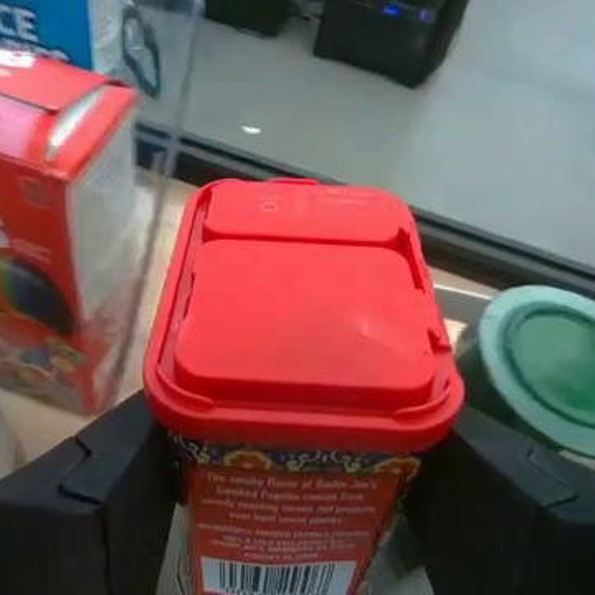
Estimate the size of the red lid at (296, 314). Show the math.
Real size ~ 4.5 cm
Opposite edges: (159, 309), (442, 321)
Size in the image = sqrt((442 - 159)**2 + (321 - 309)**2) = 283 px
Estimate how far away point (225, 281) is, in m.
0.089
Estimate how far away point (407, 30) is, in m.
2.077
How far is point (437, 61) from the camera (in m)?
2.152
